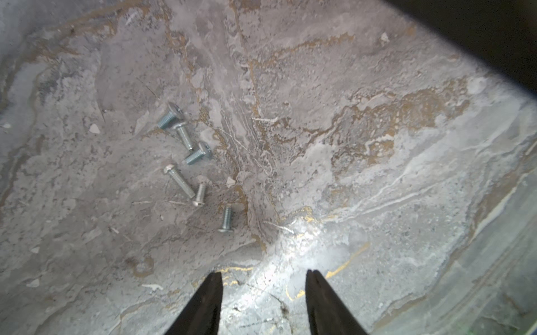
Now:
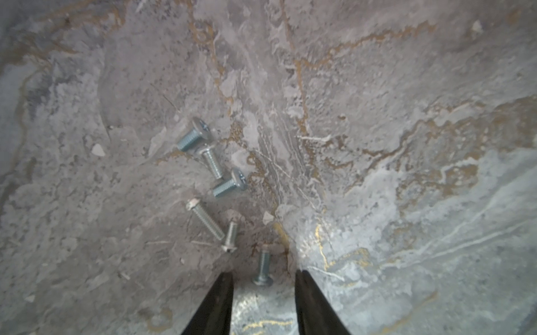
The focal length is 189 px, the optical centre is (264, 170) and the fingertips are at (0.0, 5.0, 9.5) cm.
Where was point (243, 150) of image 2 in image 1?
[209, 129]
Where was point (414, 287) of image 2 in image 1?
[350, 238]
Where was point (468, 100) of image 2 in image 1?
[382, 91]
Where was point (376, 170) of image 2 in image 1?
[314, 144]
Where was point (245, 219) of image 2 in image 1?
[212, 183]
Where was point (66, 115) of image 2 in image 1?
[69, 102]
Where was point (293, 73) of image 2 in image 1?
[247, 70]
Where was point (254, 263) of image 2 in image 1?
[220, 219]
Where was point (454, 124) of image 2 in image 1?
[373, 109]
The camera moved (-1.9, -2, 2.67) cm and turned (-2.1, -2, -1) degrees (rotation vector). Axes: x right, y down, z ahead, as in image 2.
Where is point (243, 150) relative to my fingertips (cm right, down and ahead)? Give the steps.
In image 1: (209, 129)
Lens distortion: small
With the camera's turn undone = (209, 129) rotated by (2.1, 2, 1) degrees = (216, 121)
Disparity in y = 121 - 150 = -29 px
Pixels from centre = 121 - 170 = -49 px
Depth = (focal length * move down - pixels from centre * move ahead) / disparity = (189 * (-2) - (-49) * 2.67) / (-29) = (-378 - (-130.83)) / (-29) = -247.17 / (-29) = 8.5 cm
Right of the camera = (x - centre x) * depth / focal length = (243 - 264) * 8.5 / 189 = -0.9 cm
Down from the camera = (y - centre y) * depth / focal length = (150 - 170) * 8.5 / 189 = -0.9 cm
Offset = (right, down, depth) - fingertips = (-0.9, -0.9, 8.5) - (0.0, 5.0, 9.5) = (-0.9, -5.9, -1.0) cm
Between the fingers? no
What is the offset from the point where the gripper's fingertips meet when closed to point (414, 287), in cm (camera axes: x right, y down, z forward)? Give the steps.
In image 1: (350, 238)
Lens distortion: small
With the camera's turn undone = (350, 238) rotated by (2.1, 2, 1) degrees = (356, 233)
Disparity in x = 356 - 414 = -58 px
Pixels from centre = 356 - 264 = 92 px
Depth = (focal length * move right - pixels from centre * move ahead) / disparity = (189 * (-1.9) - 92 * 2.67) / (-58) = (-359.1 - 245.64) / (-58) = -604.74 / (-58) = 10.4 cm
Right of the camera ~ 8.3 cm
Down from the camera ~ 6.1 cm
Offset = (right, down, depth) - fingertips = (8.3, 6.1, 10.4) - (0.0, 5.0, 9.5) = (8.3, 1.1, 0.9) cm
Between the fingers? no
